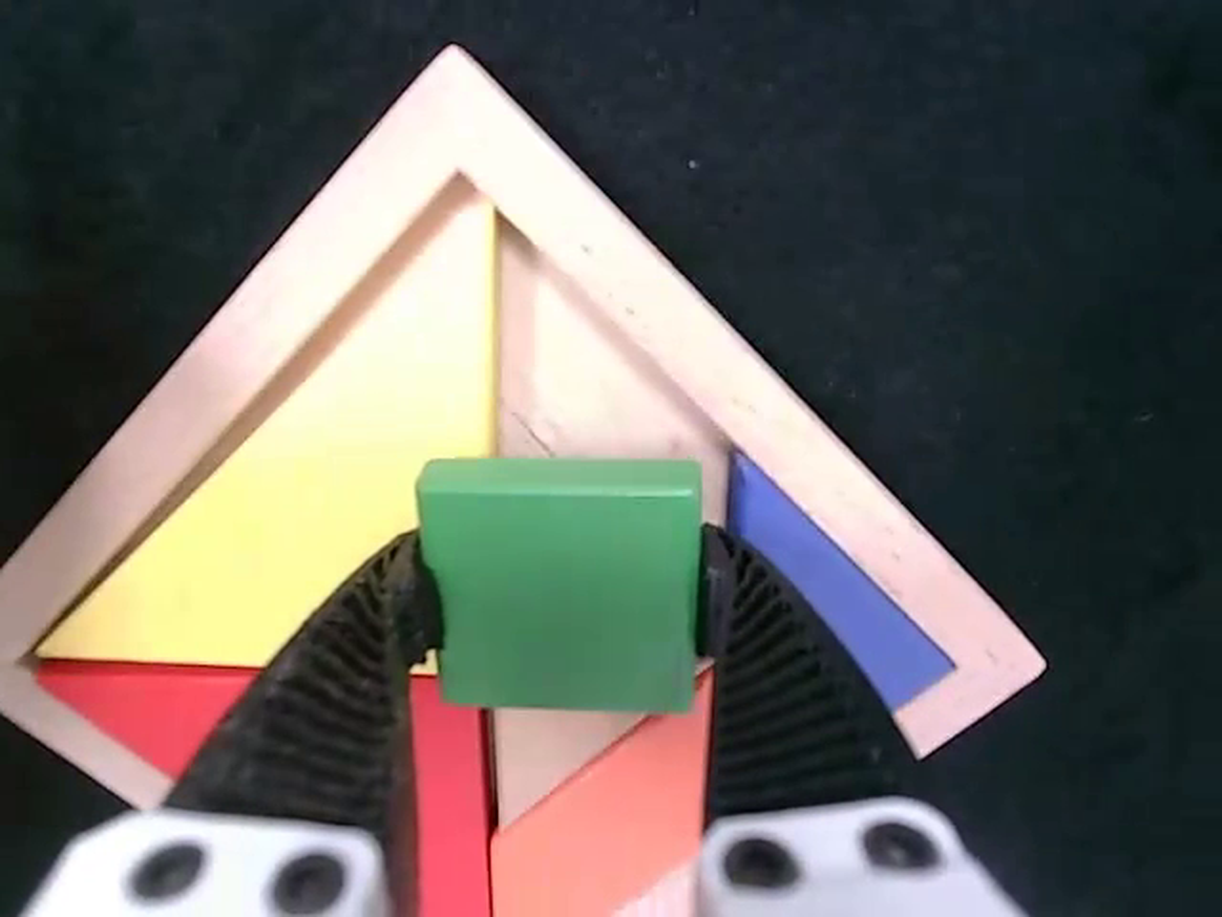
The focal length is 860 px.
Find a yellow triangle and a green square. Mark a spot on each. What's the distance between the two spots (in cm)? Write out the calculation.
Yellow triangle: pixel (316, 491), depth ~ 12.8 cm
Green square: pixel (562, 562), depth ~ 11.5 cm
Offset across the image ~ 3.8 cm
Depth offset = 12.8 - 11.5 = 1.3 cm
Straight-line distance = sqrt(offset across the image**2 + depth offset**2) = sqrt(3.8**2 + 1.3**2) = 4.0 cm
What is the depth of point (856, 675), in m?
0.097
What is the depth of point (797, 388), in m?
0.123
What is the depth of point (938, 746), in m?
0.140
